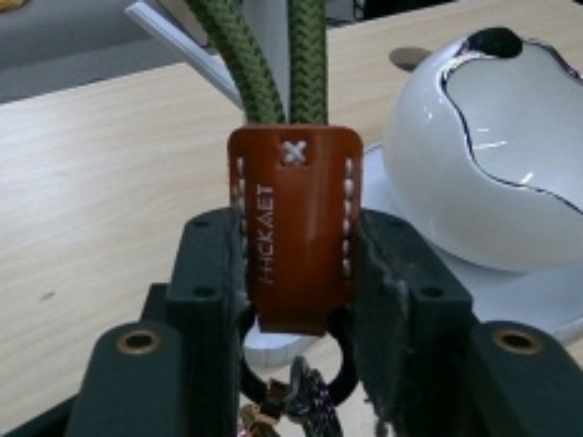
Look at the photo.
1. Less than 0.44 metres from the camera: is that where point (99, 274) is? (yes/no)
yes
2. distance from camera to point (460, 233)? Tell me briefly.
Close to 0.275 metres.
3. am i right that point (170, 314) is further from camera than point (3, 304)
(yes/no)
no
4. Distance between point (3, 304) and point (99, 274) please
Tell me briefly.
roughly 0.052 metres
